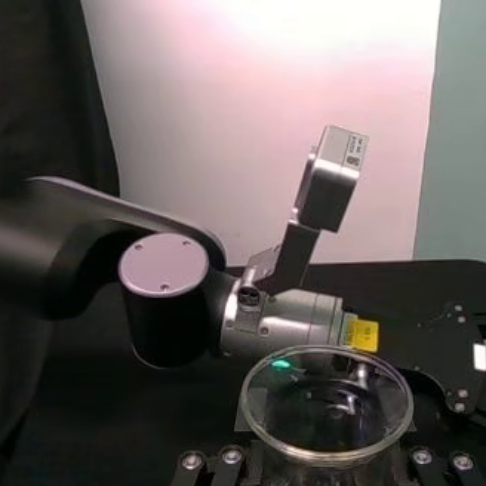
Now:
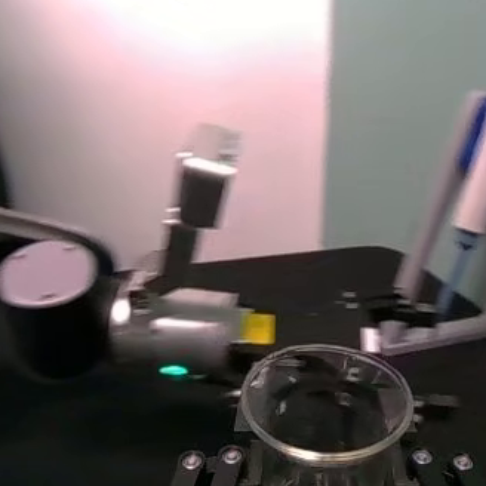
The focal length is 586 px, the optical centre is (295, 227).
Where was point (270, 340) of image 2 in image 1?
[374, 347]
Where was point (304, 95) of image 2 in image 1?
[407, 101]
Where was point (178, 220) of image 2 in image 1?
[296, 220]
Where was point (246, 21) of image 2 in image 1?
[354, 25]
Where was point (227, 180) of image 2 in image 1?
[355, 184]
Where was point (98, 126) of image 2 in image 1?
[204, 125]
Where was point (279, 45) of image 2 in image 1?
[385, 50]
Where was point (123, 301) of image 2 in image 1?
[234, 297]
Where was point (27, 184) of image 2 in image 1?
[136, 177]
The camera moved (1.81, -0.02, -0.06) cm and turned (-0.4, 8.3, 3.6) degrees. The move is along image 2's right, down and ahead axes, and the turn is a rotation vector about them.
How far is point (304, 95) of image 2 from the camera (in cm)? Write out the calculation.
In image 1: (407, 101)
Lens distortion: small
Corrected for the turn = (407, 101) rotated by (0.4, -8.3, -3.6) degrees = (313, 95)
Disparity in x = 313 − 304 = 9 px, too small to triangulate
Estimated depth ≈ 109.6 cm
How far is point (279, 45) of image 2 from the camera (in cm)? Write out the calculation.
In image 1: (385, 50)
Lens distortion: small
Corrected for the turn = (385, 50) rotated by (0.4, -8.3, -3.6) degrees = (288, 45)
Disparity in x = 288 − 279 = 9 px, too small to triangulate
Estimated depth ≈ 104.5 cm
